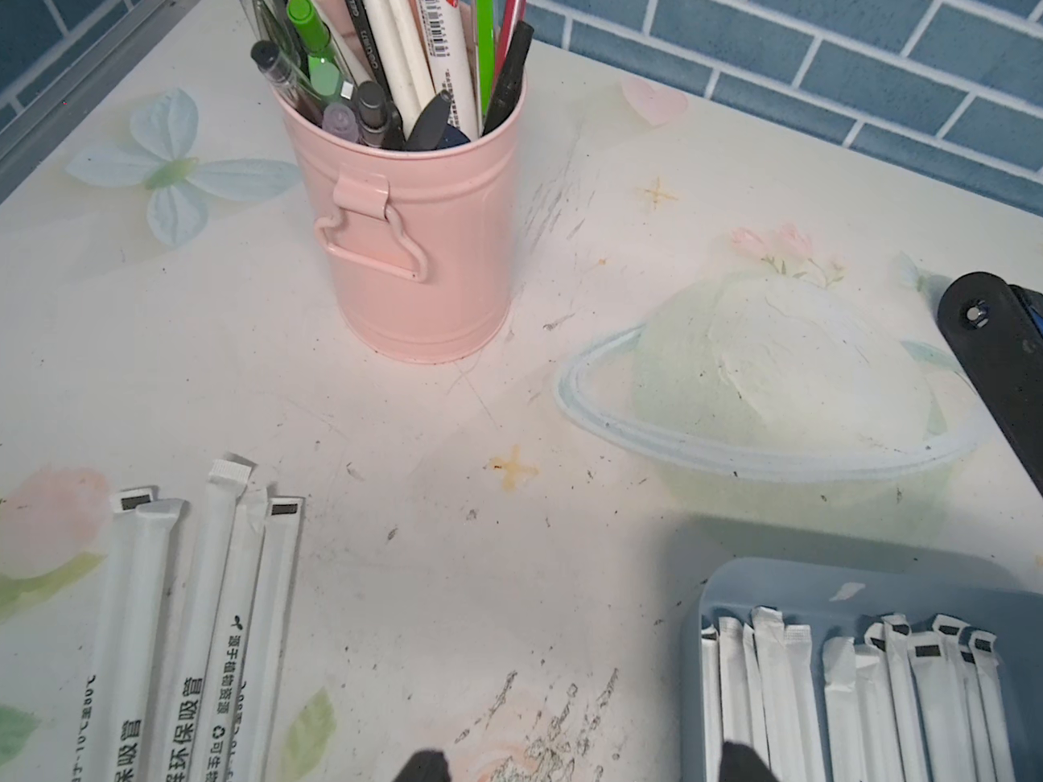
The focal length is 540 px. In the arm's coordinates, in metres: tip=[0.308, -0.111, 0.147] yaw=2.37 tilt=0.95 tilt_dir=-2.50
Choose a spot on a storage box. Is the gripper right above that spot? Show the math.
Storage box: at (785, 591)
Spot straight below the gripper: (507, 744)
Offset right in the image ≈ 0.121 m
Offset up in the image ≈ 0.056 m
Image right, in the arm's axes = (cos(yaw), sin(yaw)) = (cos(2.37), sin(2.37)) = (-0.717, 0.697)
Image up, in the arm's axes = (-sin(yaw), cos(yaw)) = (-0.697, -0.717)
Move = offset right × image right + offset up × image up = 0.121 × (-0.717, 0.697) + 0.056 × (-0.697, -0.717) = (-0.126, 0.044) m
New position = tip + move = (0.308, -0.111) + (-0.126, 0.044) = (0.182, -0.067) m
Length of the move = √((-0.126)² + 0.044²) = 0.133 m
Lined up (within 0.02 m)? 0.133 ≥ 0.02, so no
